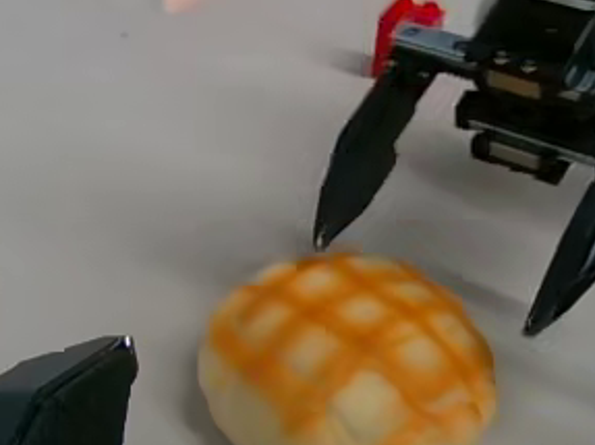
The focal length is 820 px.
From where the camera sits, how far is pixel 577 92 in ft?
0.86

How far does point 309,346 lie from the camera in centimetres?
24.0

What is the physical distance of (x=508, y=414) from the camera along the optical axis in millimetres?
274

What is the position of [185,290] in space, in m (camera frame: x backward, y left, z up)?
(-0.319, 0.043, -0.027)

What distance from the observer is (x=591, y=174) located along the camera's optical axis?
40.3 centimetres

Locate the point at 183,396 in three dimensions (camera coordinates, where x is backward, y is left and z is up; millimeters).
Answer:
(-280, 39, -61)

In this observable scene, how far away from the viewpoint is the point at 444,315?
25.8 centimetres

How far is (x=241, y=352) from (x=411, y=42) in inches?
5.06

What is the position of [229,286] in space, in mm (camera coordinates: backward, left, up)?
(-321, 26, -26)

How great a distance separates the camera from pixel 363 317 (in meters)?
0.25

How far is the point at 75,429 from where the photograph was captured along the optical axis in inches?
3.14

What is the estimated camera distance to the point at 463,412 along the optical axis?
24.2 centimetres

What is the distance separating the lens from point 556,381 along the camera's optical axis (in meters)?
0.29

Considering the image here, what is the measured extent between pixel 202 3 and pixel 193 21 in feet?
0.11
